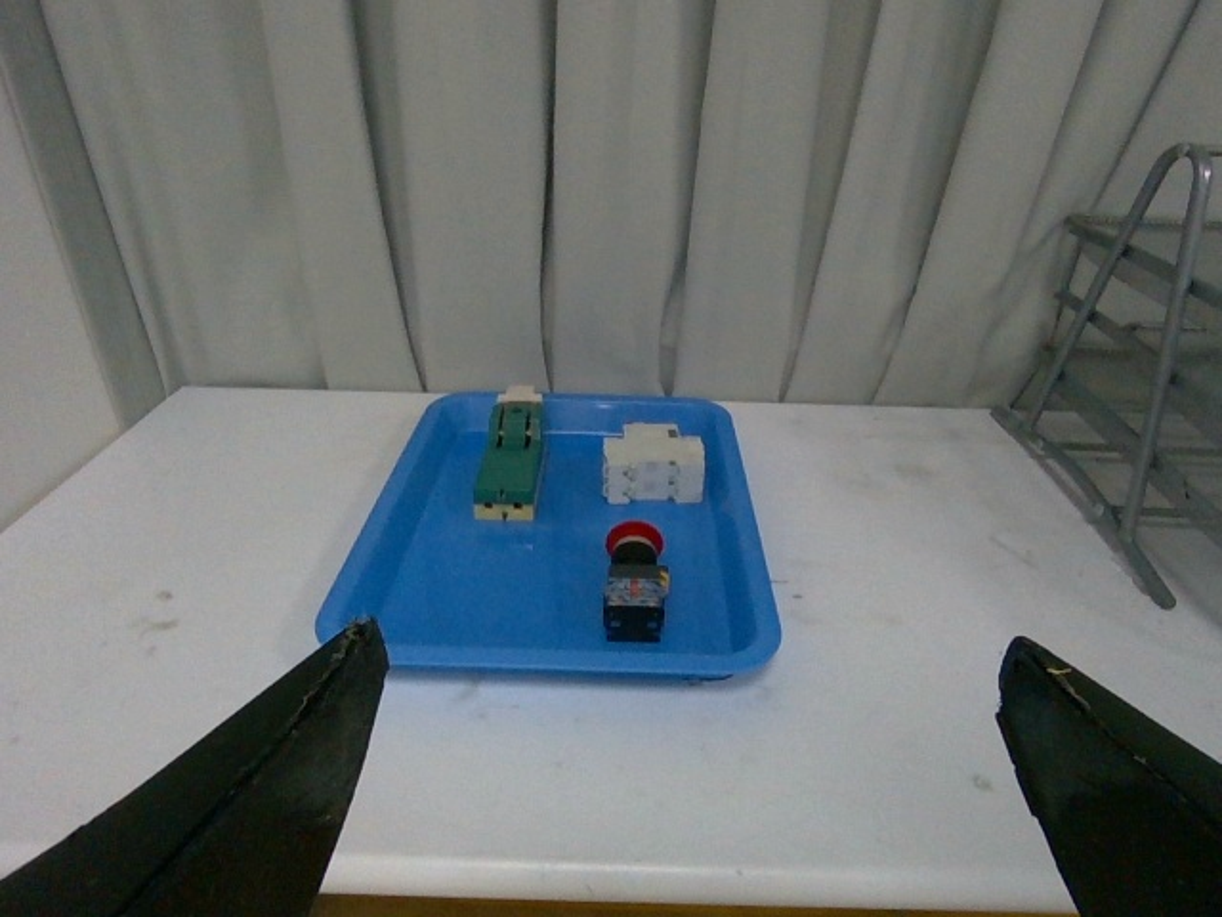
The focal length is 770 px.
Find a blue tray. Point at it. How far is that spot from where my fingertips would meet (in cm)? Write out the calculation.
Where the fingertips would meet: at (677, 630), depth ≈ 10.2 cm
Blue tray: at (464, 593), depth ≈ 49.2 cm
Forward = object depth - fingertip depth = 49.2 - 10.2 = 39.0 cm
Right of the fingertips ≈ -10.3 cm
Down from the fingertips ≈ 5.8 cm
Total distance = √(forward² + right² + down²) = √(39.0² + (-10.3)² + 5.8²) = 40.8 cm
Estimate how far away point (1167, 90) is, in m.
0.56
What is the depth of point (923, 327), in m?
0.67
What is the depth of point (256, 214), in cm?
62.6
